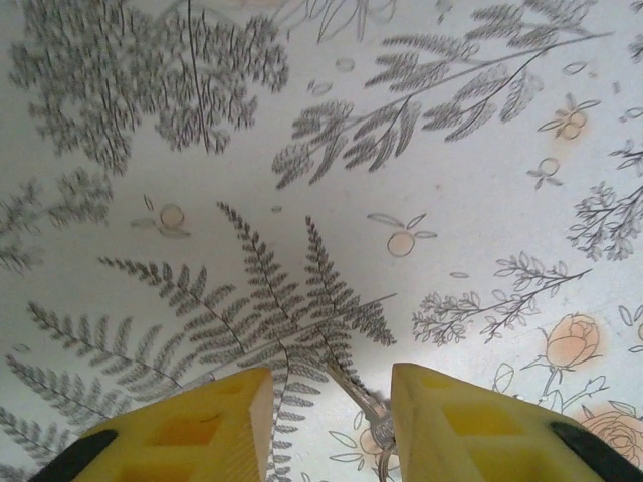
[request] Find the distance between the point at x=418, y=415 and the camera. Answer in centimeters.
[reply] About 6.8 centimeters.
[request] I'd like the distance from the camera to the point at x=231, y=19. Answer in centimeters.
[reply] Around 11.9 centimeters.
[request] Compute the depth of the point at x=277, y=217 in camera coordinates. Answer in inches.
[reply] I'd say 4.9 inches.
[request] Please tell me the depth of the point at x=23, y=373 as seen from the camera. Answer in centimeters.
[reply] Close to 13.0 centimeters.
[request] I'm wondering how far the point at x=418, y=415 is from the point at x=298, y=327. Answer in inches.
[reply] About 2.5 inches.
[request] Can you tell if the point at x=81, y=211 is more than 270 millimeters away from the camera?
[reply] No
